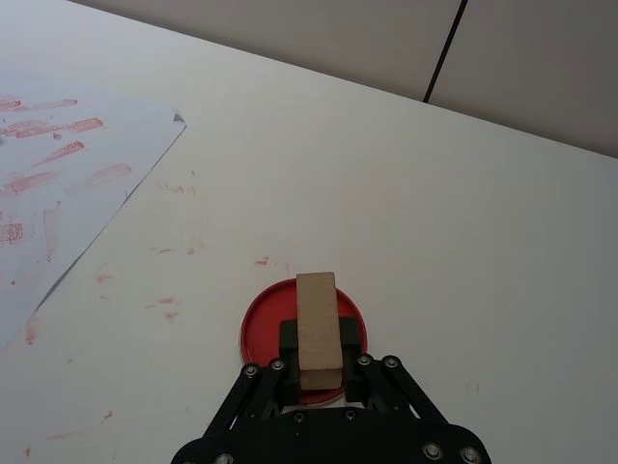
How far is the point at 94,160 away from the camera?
267mm

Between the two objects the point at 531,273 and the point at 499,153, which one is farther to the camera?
the point at 499,153

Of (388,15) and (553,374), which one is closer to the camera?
(553,374)

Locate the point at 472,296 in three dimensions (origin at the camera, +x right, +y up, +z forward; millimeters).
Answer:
(100, -39, 232)

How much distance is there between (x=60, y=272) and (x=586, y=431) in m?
0.296

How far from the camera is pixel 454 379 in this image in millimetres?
202

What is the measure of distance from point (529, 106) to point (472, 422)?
10.05 inches

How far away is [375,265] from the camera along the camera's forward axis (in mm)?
238

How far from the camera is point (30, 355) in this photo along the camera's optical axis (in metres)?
0.189

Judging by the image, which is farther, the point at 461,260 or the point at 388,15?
the point at 388,15

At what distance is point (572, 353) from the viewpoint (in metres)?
0.216

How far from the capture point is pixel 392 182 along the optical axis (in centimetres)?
27.3

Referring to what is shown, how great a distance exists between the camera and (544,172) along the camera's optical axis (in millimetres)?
287

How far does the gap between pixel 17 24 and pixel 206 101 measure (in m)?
0.206

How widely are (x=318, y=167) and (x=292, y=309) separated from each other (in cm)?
11.5

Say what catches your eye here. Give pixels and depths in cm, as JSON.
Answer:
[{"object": "stamp", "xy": [318, 324], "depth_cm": 16.3}]

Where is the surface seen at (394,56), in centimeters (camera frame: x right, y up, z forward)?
(7.4, 15.2, 32.7)

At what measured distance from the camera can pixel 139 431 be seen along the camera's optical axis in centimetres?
17.3
